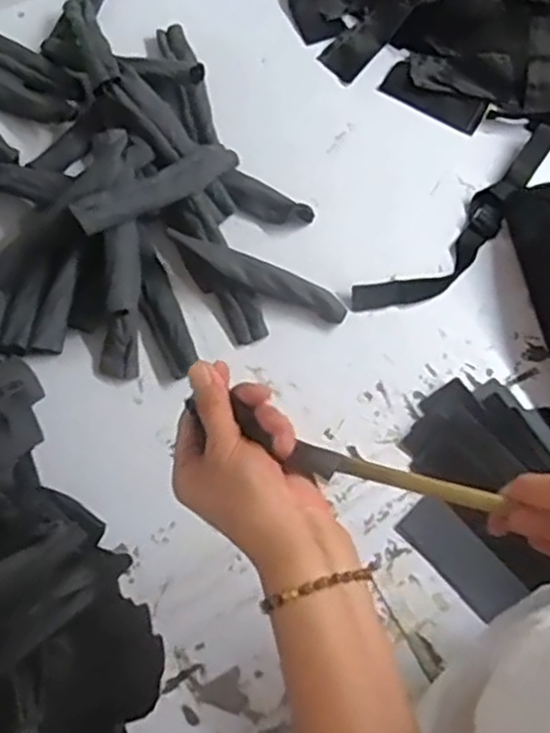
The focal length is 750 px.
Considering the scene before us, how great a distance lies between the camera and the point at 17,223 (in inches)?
28.75

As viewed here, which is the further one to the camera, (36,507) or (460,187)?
(460,187)

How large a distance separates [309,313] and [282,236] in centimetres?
9.0

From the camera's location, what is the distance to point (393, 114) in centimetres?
83.4

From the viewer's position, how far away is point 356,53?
842mm

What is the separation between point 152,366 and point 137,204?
6.10 inches

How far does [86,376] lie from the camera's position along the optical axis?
70.6cm

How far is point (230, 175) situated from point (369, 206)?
0.16m

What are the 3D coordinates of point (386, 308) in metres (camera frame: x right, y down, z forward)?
(0.111, -0.062, 0.752)

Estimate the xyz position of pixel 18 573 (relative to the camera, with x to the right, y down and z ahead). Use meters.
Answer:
(-0.163, 0.128, 0.488)

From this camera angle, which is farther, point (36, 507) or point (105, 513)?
point (105, 513)

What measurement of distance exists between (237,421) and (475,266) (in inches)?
15.45

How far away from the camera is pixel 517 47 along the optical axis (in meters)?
0.83

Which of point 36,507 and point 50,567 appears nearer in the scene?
point 50,567

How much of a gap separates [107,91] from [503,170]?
44.0 centimetres

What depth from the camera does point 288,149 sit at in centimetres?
80.3

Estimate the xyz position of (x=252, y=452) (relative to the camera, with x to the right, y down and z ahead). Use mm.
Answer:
(-14, 50, 468)

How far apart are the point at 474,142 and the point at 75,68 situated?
1.495 feet

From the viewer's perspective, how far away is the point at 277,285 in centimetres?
72.3

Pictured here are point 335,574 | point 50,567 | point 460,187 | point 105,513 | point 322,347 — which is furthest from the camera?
point 460,187

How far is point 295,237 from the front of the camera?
30.27 inches

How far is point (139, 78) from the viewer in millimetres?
749

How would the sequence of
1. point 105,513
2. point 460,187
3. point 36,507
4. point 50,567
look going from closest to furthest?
point 50,567, point 36,507, point 105,513, point 460,187
